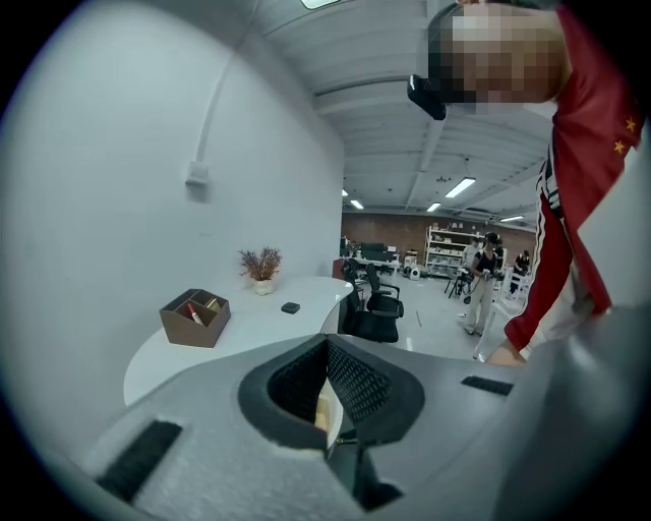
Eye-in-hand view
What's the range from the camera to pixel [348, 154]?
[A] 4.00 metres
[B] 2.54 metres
B
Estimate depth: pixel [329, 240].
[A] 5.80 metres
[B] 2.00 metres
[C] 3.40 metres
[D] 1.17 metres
B
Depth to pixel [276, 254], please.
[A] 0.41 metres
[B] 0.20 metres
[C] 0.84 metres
C
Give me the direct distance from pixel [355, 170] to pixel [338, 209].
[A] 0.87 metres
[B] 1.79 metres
B
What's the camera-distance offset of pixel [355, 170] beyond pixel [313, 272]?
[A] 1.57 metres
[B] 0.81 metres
A
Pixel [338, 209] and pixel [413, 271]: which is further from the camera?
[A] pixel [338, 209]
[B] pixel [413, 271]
B
